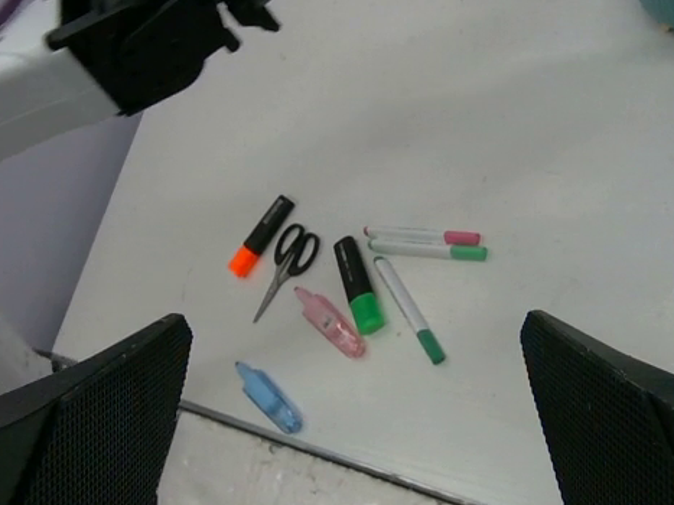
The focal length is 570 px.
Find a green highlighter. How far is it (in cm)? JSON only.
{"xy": [358, 284], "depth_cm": 53.9}
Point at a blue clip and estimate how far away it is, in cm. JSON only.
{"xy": [270, 396], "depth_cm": 55.3}
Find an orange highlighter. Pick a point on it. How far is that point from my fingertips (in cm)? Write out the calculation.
Where the fingertips would meet: at (355, 313), depth ≈ 14.9 cm
Orange highlighter: at (260, 235), depth ≈ 64.3 cm
Forward = object depth - fingertip depth = 64.3 - 14.9 = 49.4 cm
Right of the fingertips ≈ -11.2 cm
Down from the fingertips ≈ -2.9 cm
Total distance = sqrt(forward^2 + right^2 + down^2) = sqrt(49.4^2 + (-11.2)^2 + (-2.9)^2) = 50.7 cm
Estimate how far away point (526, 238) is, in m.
0.475
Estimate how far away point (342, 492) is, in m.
0.478
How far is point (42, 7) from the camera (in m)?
0.297
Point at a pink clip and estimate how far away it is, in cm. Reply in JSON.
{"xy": [329, 322], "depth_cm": 54.7}
